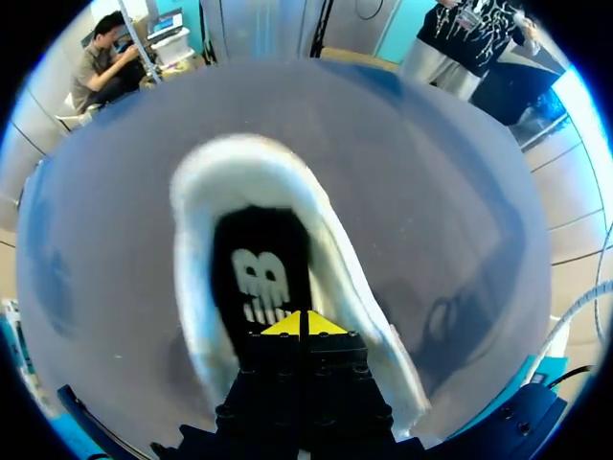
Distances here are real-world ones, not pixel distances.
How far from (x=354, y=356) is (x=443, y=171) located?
25.6 cm

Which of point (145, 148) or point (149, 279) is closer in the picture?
point (149, 279)

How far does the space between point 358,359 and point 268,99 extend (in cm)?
26.0

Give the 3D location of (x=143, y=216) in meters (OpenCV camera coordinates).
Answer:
(-0.164, -0.019, 0.156)

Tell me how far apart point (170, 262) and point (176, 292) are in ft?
0.093

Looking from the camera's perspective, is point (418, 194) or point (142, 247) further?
point (418, 194)

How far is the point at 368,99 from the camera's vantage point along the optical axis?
224mm

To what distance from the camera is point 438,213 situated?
0.646 ft

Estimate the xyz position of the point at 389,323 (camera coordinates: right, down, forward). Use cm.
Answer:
(7.8, 8.3, 16.4)

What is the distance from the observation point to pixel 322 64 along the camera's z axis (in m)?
0.233

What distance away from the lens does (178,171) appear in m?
0.170

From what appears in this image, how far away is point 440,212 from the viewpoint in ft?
0.648

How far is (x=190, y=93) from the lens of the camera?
7.62 inches

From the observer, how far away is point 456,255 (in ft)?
0.620

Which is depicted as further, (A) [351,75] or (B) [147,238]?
(A) [351,75]

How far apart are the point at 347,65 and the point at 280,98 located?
0.503ft

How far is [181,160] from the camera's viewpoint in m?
0.173
